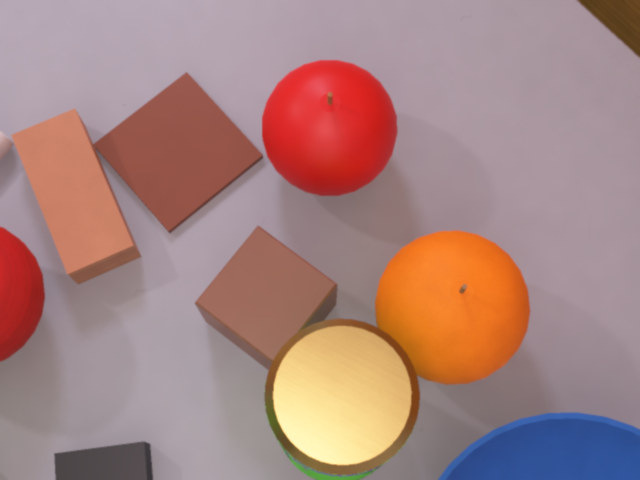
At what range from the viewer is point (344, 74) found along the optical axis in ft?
1.66

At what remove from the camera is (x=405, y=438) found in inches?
15.74

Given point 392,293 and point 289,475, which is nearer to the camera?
point 392,293

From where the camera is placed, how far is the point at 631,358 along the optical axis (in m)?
0.53

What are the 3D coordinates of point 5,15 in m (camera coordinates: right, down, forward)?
(-0.193, -0.138, 0.587)

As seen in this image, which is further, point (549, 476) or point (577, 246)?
point (577, 246)

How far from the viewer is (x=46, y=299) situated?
53.8 centimetres

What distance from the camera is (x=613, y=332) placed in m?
0.53

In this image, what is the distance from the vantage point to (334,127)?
0.49 metres

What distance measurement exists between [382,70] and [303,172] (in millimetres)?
107

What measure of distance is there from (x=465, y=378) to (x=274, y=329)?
3.89 inches

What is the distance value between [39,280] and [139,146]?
4.09 inches

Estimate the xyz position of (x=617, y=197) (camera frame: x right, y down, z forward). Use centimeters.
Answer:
(17.2, -2.5, 55.4)

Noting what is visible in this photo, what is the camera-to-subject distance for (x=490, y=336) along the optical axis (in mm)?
464

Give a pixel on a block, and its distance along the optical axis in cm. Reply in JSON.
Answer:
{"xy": [75, 196], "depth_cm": 52.9}

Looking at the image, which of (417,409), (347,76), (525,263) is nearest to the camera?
(417,409)

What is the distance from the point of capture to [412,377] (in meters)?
0.41

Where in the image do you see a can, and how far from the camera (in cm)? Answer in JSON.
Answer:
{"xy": [341, 399], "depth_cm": 40.1}

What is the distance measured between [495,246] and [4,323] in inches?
9.83
